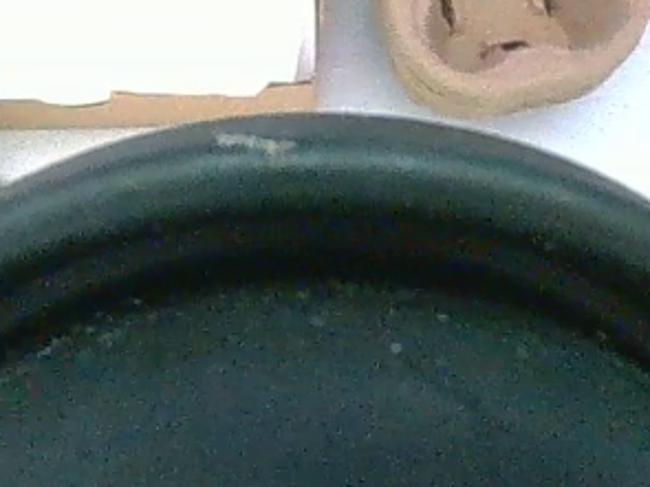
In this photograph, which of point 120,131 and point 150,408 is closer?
point 150,408

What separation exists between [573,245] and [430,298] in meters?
0.011

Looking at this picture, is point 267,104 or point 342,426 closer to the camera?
point 342,426

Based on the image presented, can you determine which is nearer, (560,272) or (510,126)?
(560,272)

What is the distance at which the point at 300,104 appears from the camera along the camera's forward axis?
40.0 cm

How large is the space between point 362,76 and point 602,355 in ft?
1.249

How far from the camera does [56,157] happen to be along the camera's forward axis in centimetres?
42.9

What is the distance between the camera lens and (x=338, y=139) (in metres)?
0.065

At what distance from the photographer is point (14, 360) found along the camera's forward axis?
0.067 meters

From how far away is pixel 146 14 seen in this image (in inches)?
16.26

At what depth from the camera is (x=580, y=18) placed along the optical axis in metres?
0.391

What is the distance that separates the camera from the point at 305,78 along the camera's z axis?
0.397 m

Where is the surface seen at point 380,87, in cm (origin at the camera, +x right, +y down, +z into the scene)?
(2.6, -7.5, 43.7)

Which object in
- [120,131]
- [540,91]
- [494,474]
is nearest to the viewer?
[494,474]

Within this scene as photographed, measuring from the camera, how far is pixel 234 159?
0.207 ft

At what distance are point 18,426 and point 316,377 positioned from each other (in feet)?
0.072

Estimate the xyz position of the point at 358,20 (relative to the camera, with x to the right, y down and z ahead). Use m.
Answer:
(0.016, -0.107, 0.440)

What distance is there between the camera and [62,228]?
63 millimetres

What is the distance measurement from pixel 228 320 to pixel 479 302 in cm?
2.0

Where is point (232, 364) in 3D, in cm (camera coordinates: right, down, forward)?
(-0.6, 0.8, 6.0)

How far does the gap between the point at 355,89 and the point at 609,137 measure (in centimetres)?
12.5

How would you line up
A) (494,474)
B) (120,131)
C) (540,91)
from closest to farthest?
(494,474) → (540,91) → (120,131)
